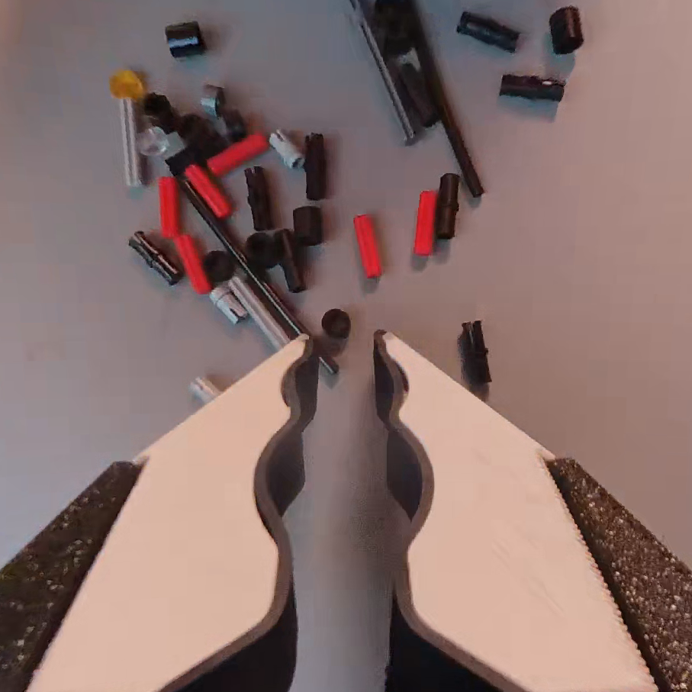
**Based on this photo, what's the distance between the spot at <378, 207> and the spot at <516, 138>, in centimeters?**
Approximately 4.0 cm.

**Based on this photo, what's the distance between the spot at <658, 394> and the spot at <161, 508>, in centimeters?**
Approximately 12.7 cm.

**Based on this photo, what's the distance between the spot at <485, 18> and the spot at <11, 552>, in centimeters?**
Approximately 18.7 cm.

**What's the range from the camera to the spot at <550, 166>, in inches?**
Roughly 6.5 in.

